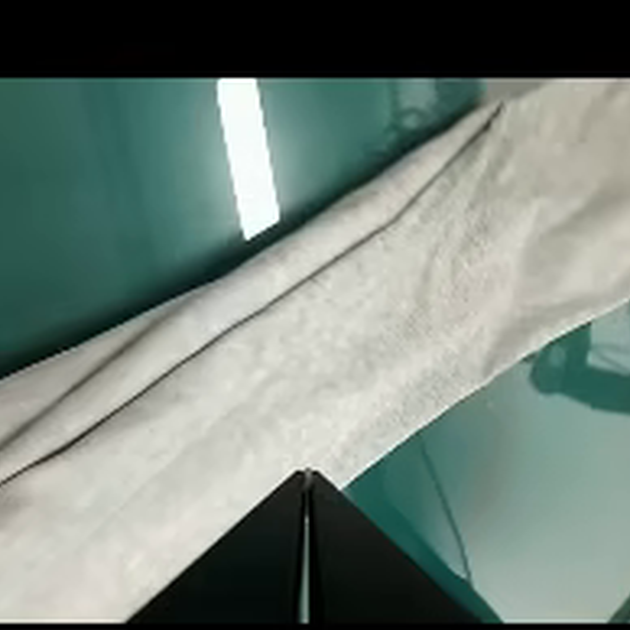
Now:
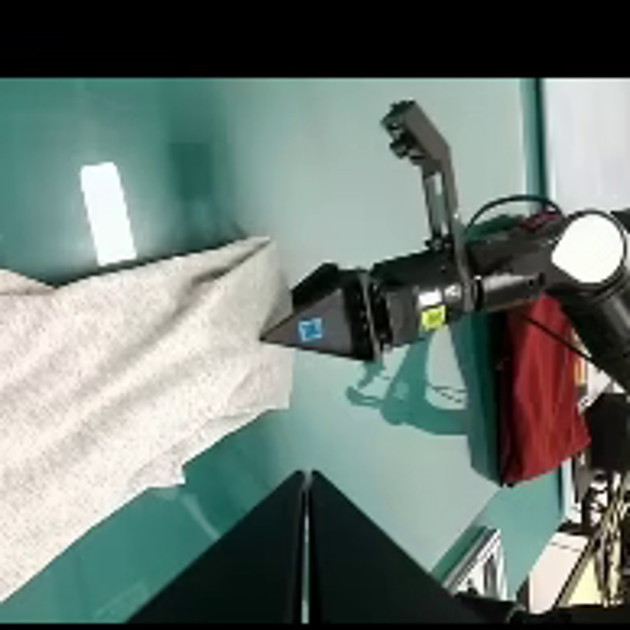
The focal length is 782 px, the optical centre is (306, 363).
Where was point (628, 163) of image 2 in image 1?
out of view
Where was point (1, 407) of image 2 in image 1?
out of view
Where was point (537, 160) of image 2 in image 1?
out of view
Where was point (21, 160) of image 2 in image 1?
out of view
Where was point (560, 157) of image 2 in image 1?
out of view
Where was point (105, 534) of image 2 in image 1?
out of view
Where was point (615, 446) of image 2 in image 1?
out of view
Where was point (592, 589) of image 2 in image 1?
out of view
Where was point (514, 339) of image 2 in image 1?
out of view
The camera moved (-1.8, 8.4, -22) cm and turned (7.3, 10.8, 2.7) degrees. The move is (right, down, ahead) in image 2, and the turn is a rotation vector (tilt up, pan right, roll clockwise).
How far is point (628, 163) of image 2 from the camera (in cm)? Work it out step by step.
In image 1: out of view, so can't triangulate
Estimated depth: about 146.5 cm
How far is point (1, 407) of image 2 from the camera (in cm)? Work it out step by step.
In image 1: out of view, so can't triangulate
Estimated depth: about 40.6 cm
